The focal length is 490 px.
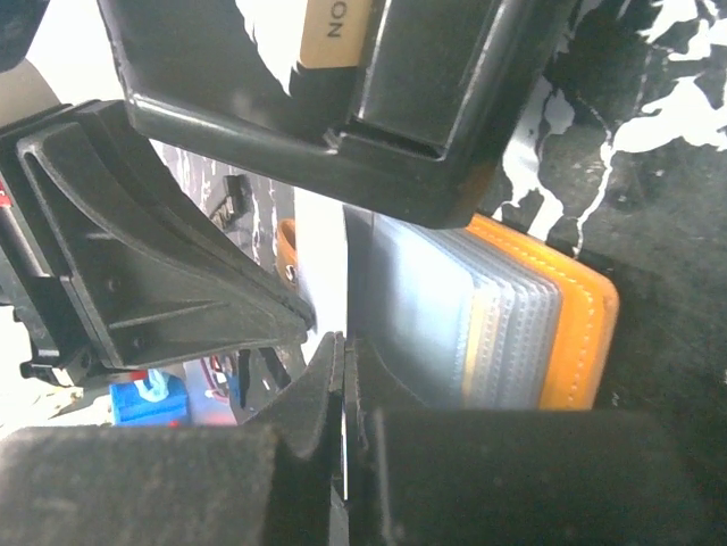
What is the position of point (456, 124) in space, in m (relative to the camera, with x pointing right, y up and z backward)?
(0.015, 0.024, -0.081)

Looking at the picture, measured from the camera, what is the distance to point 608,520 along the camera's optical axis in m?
0.029

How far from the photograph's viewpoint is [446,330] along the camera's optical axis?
11.5cm

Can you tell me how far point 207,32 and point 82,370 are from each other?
6.18 inches

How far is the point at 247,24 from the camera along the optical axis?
0.318 ft

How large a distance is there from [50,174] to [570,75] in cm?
15.8

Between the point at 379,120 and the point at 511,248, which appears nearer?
the point at 379,120

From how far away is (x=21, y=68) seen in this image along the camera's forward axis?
0.184 meters

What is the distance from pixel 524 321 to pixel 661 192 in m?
0.034

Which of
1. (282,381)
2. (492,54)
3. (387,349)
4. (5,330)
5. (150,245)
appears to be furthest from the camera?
(5,330)

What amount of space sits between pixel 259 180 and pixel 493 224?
194mm

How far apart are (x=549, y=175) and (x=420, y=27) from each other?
0.047 metres

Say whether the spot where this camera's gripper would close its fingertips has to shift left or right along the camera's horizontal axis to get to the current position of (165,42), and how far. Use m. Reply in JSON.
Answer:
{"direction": "left", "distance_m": 0.036}

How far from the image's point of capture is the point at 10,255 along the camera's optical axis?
17.2 cm

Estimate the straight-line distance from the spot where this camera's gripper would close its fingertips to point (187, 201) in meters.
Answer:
0.104

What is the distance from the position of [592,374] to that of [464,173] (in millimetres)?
50

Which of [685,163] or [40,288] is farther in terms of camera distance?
[40,288]

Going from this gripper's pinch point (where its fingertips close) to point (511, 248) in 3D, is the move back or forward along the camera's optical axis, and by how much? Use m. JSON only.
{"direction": "back", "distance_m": 0.036}

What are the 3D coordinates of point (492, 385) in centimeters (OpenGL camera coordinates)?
(2.9, -2.5, -11.0)

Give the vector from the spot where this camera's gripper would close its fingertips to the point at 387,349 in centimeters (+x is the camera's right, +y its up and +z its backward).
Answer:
(1.2, -0.1, 0.7)

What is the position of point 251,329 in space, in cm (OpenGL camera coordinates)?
(-4.7, -2.4, -20.8)

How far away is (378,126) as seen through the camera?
0.087 meters

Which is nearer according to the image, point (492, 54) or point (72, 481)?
point (72, 481)

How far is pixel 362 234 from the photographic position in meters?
0.148

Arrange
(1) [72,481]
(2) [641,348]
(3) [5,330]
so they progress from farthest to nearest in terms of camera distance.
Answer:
1. (3) [5,330]
2. (2) [641,348]
3. (1) [72,481]

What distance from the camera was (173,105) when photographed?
90mm

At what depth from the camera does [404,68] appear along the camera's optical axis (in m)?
0.080
